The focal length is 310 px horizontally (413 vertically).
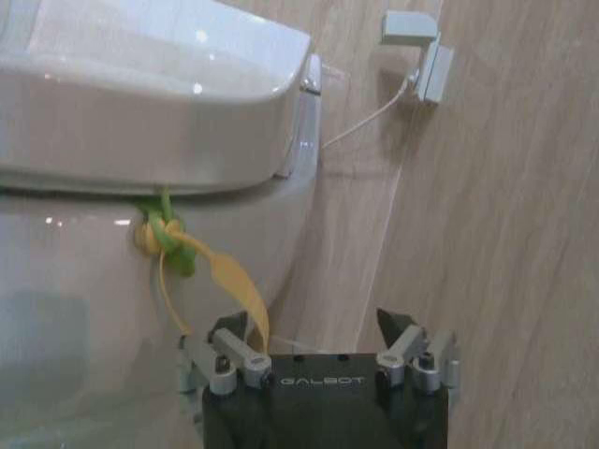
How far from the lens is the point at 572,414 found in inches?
10.00

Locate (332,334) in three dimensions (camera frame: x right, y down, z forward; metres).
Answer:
(0.079, 0.206, 0.779)

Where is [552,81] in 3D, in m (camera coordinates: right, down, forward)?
(0.295, -0.128, 0.353)

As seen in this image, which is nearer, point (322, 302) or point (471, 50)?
point (471, 50)

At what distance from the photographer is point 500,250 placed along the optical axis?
383mm

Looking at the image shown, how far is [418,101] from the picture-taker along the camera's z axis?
0.72 m

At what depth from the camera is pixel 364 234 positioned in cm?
75.7

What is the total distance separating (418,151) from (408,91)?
0.360 ft

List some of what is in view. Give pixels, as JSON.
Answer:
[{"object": "toilet bowl", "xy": [84, 310]}, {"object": "green-yellow tag", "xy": [180, 255]}]

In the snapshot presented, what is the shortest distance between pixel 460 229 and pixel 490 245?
0.08 m

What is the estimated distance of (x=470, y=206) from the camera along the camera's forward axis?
1.544 feet

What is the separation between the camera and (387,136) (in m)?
0.74

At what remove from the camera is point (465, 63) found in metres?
0.58

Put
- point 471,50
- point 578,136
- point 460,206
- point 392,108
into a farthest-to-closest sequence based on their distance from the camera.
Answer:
1. point 392,108
2. point 471,50
3. point 460,206
4. point 578,136

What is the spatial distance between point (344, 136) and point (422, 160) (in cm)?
18.8

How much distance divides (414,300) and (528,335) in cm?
27.7

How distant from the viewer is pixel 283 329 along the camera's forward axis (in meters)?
0.78

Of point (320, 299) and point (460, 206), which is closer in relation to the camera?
point (460, 206)
